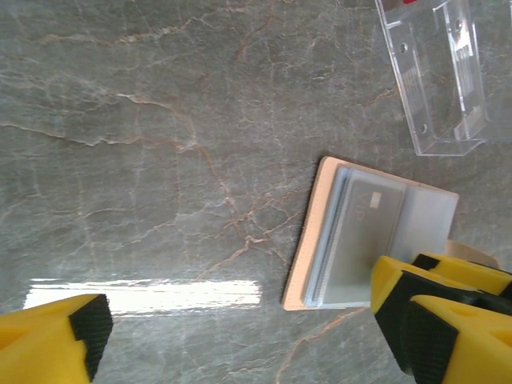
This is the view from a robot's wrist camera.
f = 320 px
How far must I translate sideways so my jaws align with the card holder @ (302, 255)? right: 3.0 cm
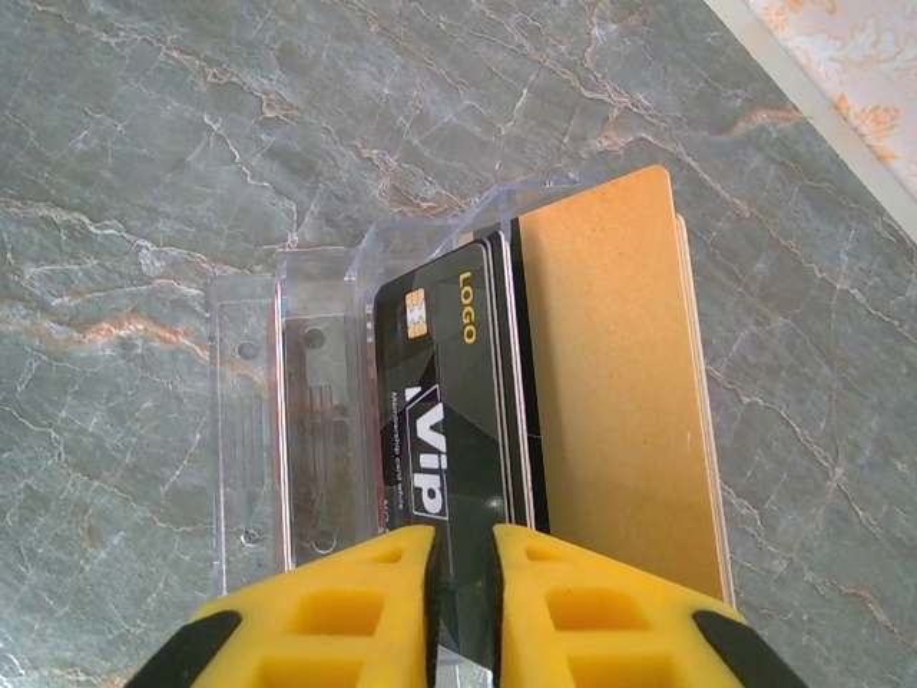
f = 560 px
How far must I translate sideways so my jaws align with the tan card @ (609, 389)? right: 2.5 cm
